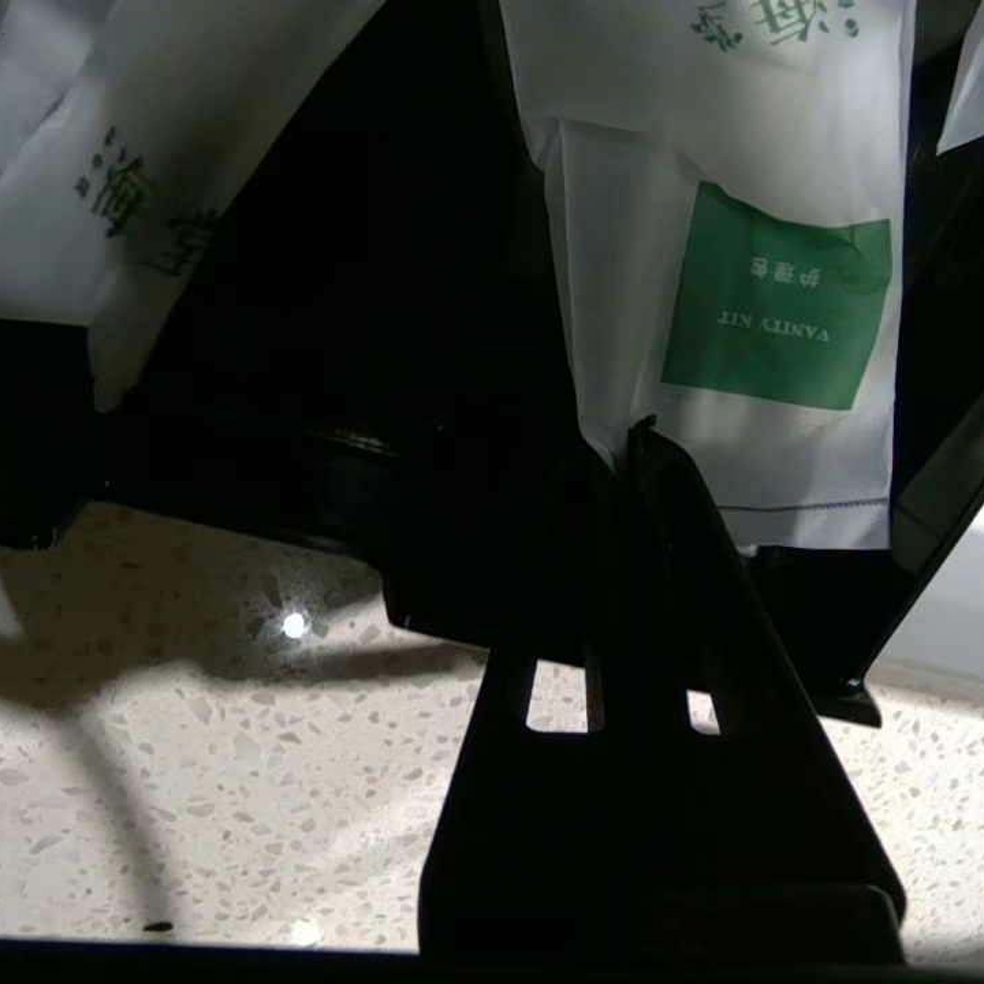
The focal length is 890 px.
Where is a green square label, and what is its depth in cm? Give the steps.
Location: (746, 330)
Endpoints: (679, 281), (880, 322)
Span in the image = √((880 − 679)² + (322 − 281)²) = 205 px
True span ≈ 3.2 cm
Depth = focal length × true span / span in the image = 890 × 3.2 / 205 = 13.9 cm
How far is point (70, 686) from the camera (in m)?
0.18
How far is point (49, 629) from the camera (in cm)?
17.1
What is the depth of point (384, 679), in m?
0.19
